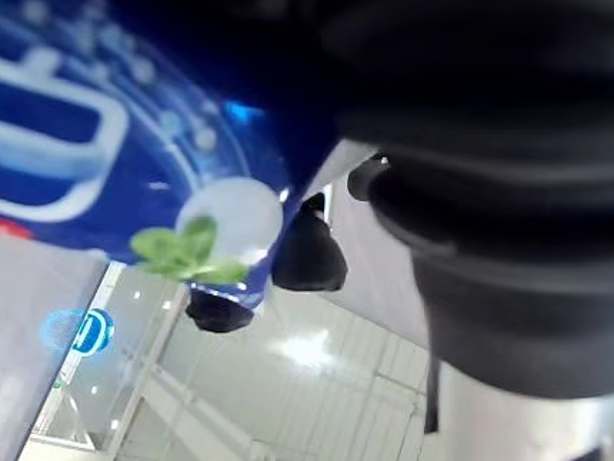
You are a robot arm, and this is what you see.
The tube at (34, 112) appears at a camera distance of 6 centimetres.
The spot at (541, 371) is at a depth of 8 centimetres.
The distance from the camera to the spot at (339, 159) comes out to 8 centimetres.
